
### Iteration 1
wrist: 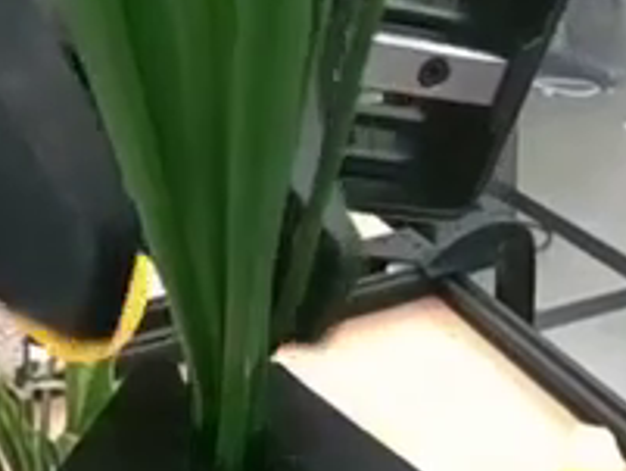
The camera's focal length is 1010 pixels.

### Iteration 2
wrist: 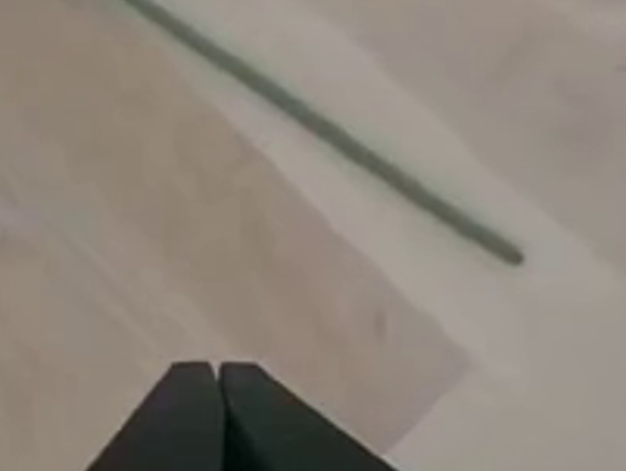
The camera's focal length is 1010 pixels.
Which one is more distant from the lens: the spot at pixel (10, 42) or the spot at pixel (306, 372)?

the spot at pixel (10, 42)

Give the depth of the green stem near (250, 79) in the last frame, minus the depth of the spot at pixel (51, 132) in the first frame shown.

0.229 meters

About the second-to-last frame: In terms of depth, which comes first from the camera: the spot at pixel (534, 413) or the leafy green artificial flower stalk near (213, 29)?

the leafy green artificial flower stalk near (213, 29)

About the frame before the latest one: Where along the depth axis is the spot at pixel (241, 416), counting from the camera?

0.091 meters

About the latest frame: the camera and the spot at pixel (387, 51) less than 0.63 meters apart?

yes

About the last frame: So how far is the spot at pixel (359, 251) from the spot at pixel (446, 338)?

0.036 meters

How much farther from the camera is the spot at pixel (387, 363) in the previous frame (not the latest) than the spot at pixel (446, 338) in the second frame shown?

0.449 meters

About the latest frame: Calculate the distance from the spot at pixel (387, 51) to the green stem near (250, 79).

0.044 meters

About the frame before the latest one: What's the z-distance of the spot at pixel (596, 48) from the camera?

4.190 meters

